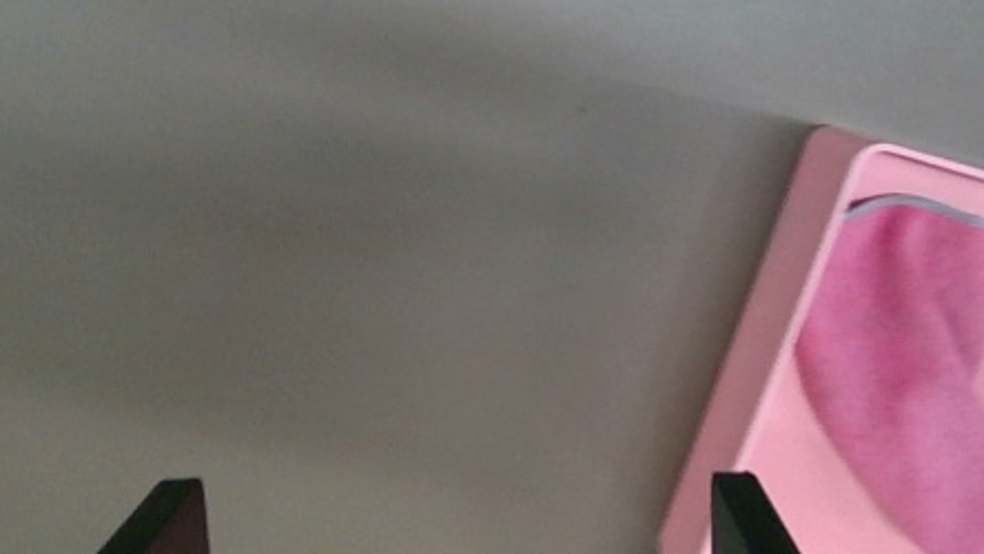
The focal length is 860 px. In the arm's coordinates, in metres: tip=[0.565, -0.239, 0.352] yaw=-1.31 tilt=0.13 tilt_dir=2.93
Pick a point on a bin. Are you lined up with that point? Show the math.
Bin: at (750, 442)
Going straight down, the gripper lands at: (530, 138)
Error right in the picture ≈ 0.117 m
Error up in the picture ≈ -0.144 m
Picture right, in the arm's axes = (cos(yaw), sin(yaw)) = (cos(-1.31), sin(-1.31)) = (0.258, -0.966)
Picture up, in the arm's axes = (-sin(yaw), cos(yaw)) = (0.966, 0.258)
Move = error right × picture right + error up × picture up = 0.117 × (0.258, -0.966) + (-0.144) × (0.966, 0.258) = (-0.109, -0.150) m
Target = tip + move = (0.565, -0.239) + (-0.109, -0.150) = (0.456, -0.389) m
Distance to move = √((-0.109)² + (-0.150)²) = 0.185 m
Lined up (within 0.02 m)? 0.185 ≥ 0.02, so no
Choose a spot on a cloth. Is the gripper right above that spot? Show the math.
Cloth: at (914, 384)
Going straight down, the gripper lands at: (530, 138)
Error right in the picture ≈ 0.227 m
Error up in the picture ≈ -0.143 m
Picture right, in the arm's axes = (cos(yaw), sin(yaw)) = (cos(-1.31), sin(-1.31)) = (0.258, -0.966)
Picture up, in the arm's axes = (-sin(yaw), cos(yaw)) = (0.966, 0.258)
Move = error right × picture right + error up × picture up = 0.227 × (0.258, -0.966) + (-0.143) × (0.966, 0.258) = (-0.080, -0.256) m
Target = tip + move = (0.565, -0.239) + (-0.080, -0.256) = (0.485, -0.495) m
Distance to move = √((-0.080)² + (-0.256)²) = 0.268 m
Lined up (within 0.02 m)? 0.268 ≥ 0.02, so no
